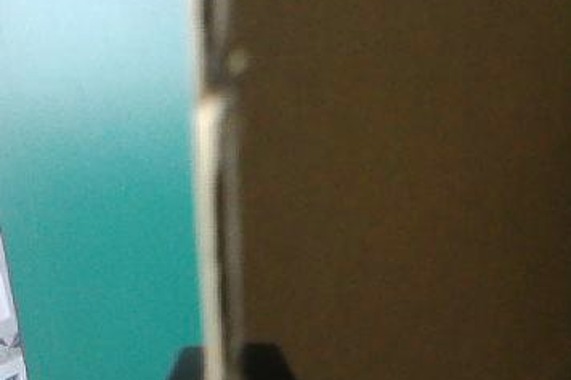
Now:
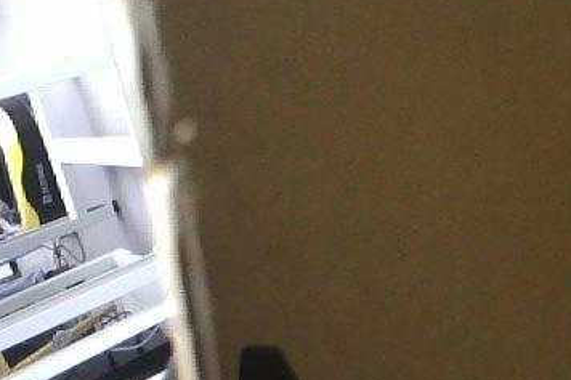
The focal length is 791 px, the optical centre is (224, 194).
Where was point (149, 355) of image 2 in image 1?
out of view
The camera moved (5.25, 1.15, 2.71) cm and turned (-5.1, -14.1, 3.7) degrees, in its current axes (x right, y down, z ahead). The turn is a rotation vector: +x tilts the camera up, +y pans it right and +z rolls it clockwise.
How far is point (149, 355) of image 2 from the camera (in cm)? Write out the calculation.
Same point in image 1: out of view, so can't triangulate
Estimated depth ≈ 223.2 cm
